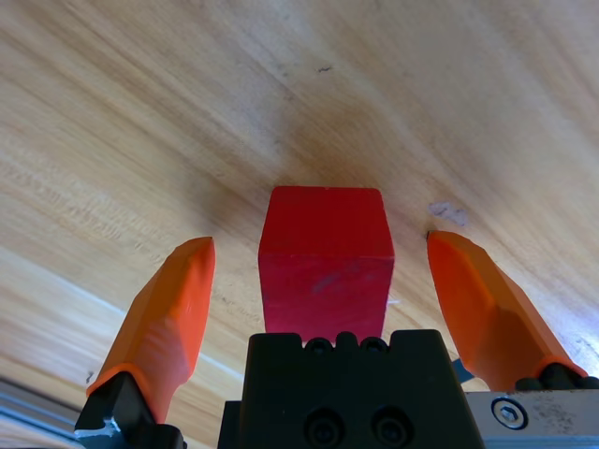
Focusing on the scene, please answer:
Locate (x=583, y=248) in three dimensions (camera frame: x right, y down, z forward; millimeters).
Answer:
(115, 8, 147)

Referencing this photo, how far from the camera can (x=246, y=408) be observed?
0.210 ft

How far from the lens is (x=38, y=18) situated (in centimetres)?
11.1

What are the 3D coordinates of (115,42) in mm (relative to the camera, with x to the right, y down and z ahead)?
(-57, -58, 114)

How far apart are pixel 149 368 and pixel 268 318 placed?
0.040m

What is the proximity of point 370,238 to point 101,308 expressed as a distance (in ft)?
0.490

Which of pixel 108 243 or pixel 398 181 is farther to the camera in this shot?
pixel 108 243

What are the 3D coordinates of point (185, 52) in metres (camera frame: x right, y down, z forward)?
(-0.035, -0.055, 0.115)

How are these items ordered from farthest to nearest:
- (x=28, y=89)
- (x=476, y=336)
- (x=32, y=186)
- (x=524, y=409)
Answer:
(x=32, y=186) → (x=28, y=89) → (x=476, y=336) → (x=524, y=409)

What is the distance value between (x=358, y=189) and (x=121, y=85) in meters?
0.088

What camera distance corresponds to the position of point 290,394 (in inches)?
2.61

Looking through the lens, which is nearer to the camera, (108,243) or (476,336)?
(476,336)

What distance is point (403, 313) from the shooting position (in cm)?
17.5

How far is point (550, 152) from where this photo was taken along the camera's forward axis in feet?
0.411

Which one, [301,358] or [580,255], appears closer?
[301,358]

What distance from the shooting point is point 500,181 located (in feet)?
0.435

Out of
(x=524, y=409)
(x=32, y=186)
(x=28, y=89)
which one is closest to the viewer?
(x=524, y=409)

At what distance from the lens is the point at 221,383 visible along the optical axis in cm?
21.9

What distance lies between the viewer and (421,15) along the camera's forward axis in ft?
0.344

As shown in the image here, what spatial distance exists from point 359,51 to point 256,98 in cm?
3.6

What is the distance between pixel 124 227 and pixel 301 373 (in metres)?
0.117

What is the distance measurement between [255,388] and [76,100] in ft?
0.380

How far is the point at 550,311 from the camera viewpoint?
0.552ft
